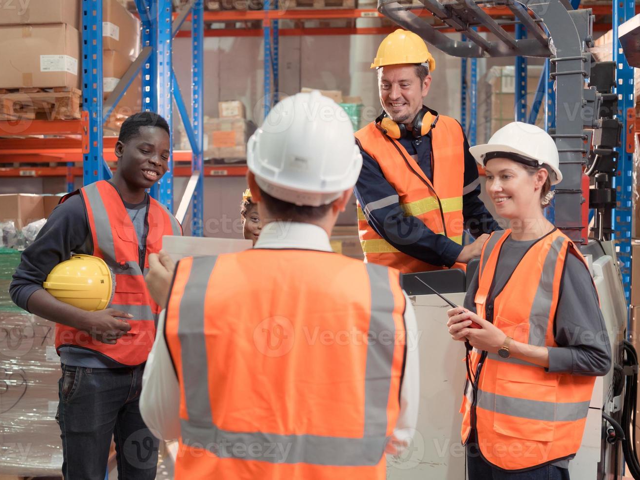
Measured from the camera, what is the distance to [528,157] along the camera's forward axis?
2.27m

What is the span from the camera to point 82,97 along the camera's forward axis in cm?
381

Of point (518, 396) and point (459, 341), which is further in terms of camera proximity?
point (459, 341)

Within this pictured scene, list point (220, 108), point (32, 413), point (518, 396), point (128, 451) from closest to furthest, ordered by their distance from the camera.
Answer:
1. point (518, 396)
2. point (128, 451)
3. point (32, 413)
4. point (220, 108)

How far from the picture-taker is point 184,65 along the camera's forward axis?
9113 millimetres

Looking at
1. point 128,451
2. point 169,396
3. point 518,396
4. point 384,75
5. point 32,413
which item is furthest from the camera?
point 32,413

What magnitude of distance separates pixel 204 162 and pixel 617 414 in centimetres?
562

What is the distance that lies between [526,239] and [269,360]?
133 cm

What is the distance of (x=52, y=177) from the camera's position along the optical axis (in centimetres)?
900

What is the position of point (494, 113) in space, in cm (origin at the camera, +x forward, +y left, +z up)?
(753, -207, 150)

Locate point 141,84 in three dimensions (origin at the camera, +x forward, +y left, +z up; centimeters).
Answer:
(488, 139, 121)

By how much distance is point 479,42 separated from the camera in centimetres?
341

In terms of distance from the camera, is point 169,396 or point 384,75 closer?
point 169,396

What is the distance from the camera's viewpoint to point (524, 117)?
662 centimetres

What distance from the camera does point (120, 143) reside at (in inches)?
106

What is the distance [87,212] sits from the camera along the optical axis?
249 centimetres

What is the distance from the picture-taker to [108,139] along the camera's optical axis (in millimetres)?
4958

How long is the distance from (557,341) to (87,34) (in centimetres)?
311

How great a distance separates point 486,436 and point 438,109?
284 inches

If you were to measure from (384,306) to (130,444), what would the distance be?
1.77m

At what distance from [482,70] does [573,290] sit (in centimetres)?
720

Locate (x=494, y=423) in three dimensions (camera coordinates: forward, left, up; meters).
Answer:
(2.19, -0.60, -0.64)

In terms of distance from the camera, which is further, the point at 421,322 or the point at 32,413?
the point at 32,413
